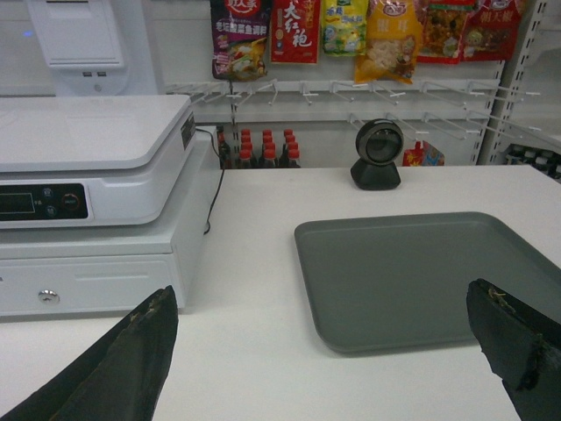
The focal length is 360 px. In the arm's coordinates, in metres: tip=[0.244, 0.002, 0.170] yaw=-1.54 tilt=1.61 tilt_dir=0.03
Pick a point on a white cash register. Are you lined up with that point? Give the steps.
White cash register: pixel (87, 185)
Going straight down, the gripper lands: below the picture
Offset right in the picture ≈ -0.200 m
Offset up in the picture ≈ 0.236 m
Picture right, in the arm's axes = (cos(yaw), sin(yaw)) = (cos(-1.54), sin(-1.54)) = (0.031, -1.000)
Picture up, in the arm's axes = (-sin(yaw), cos(yaw)) = (1.000, 0.031)
Move = offset right · picture right + offset up · picture up = -0.200 · (0.031, -1.000) + 0.236 · (1.000, 0.031) = (0.230, 0.207) m
New position = tip + move = (0.244, 0.002) + (0.230, 0.207) = (0.474, 0.209) m
Length of the move = √(0.230² + 0.207²) = 0.309 m
Lined up (within 0.02 m)? 0.309 ≥ 0.02, so no
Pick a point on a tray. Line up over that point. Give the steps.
Tray: pixel (411, 277)
Going straight down, the gripper lands: below the picture
Offset right in the picture ≈ 0.161 m
Offset up in the picture ≈ 0.305 m
Picture right, in the arm's axes = (cos(yaw), sin(yaw)) = (cos(-1.54), sin(-1.54)) = (0.031, -1.000)
Picture up, in the arm's axes = (-sin(yaw), cos(yaw)) = (1.000, 0.031)
Move = offset right · picture right + offset up · picture up = 0.161 · (0.031, -1.000) + 0.305 · (1.000, 0.031) = (0.310, -0.152) m
New position = tip + move = (0.244, 0.002) + (0.310, -0.152) = (0.554, -0.150) m
Length of the move = √(0.310² + (-0.152)²) = 0.345 m
Lined up already (within 0.02 m)? 0.345 ≥ 0.02, so no
